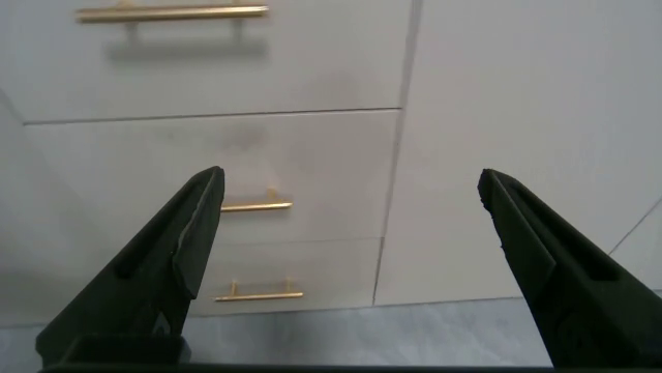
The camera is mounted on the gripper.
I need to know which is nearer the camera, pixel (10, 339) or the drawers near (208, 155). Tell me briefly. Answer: The drawers near (208, 155), I think.
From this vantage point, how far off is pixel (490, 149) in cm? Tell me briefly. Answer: Roughly 44.3cm from the viewpoint.
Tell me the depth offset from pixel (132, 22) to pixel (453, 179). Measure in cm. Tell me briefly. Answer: Roughly 20.8cm farther from the camera.
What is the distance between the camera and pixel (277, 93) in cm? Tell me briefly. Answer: That's 35.1cm.
